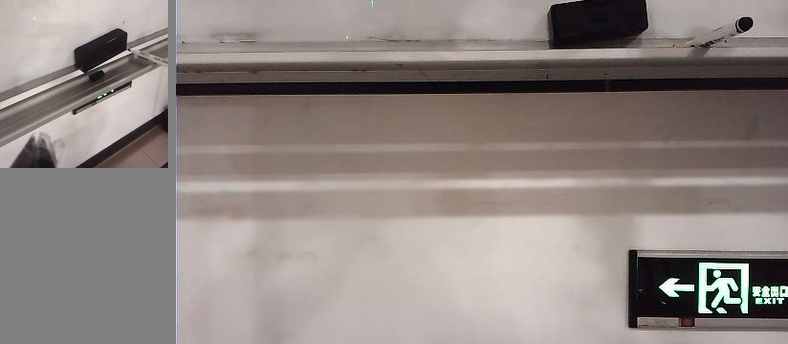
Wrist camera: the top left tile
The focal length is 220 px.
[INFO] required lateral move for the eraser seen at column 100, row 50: right
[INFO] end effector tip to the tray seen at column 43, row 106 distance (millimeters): 354
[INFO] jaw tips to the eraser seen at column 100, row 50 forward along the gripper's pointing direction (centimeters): 36.3
